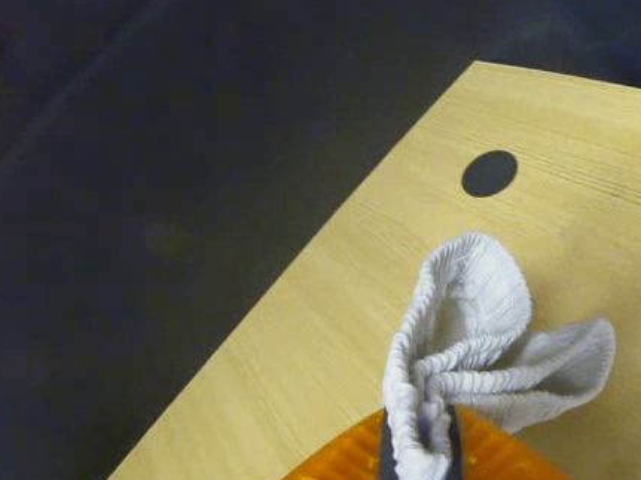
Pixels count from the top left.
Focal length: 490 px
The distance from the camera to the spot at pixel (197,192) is 41.6 cm.
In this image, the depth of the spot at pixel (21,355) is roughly 39.1 cm.
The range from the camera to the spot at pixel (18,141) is 30.2 cm.
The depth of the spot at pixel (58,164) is 33.1 cm.
